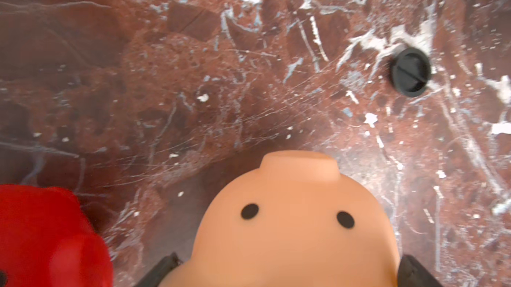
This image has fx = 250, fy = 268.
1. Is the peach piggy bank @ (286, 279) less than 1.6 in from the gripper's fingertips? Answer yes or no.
Yes.
